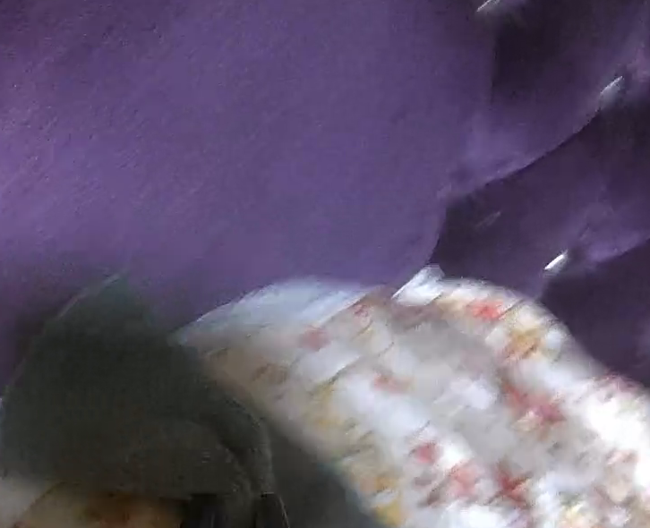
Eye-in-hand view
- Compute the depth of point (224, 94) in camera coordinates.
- approximately 17.5 cm
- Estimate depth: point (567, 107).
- approximately 35.4 cm
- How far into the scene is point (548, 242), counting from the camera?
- approximately 39.8 cm
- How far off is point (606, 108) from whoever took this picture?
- approximately 35.9 cm
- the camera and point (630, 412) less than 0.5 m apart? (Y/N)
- Y
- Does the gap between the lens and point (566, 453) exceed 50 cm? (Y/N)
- N
